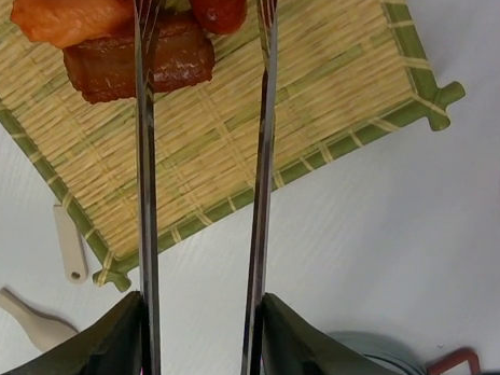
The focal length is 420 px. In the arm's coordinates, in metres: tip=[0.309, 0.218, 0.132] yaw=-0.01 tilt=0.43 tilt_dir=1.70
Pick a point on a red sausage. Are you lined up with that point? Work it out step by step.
Red sausage: pixel (219, 1)
Where the gripper would land: (214, 194)
Gap right in the picture: about 0.003 m
Gap up in the picture: about 0.099 m
Picture right, in the arm's axes = (cos(yaw), sin(yaw)) = (cos(-0.01), sin(-0.01)) = (1.000, -0.010)
Picture up, in the arm's axes = (-sin(yaw), cos(yaw)) = (0.010, 1.000)
Move = gap right * picture right + gap up * picture up = 0.003 * (1.000, -0.010) + 0.099 * (0.010, 1.000) = (0.004, 0.099) m
New position = tip + move = (0.309, 0.218) + (0.004, 0.099) = (0.313, 0.317) m
Distance to move = sqrt(0.004^2 + 0.099^2) = 0.099 m
Lined up (within 0.02 m)? 0.099 >= 0.02, so no
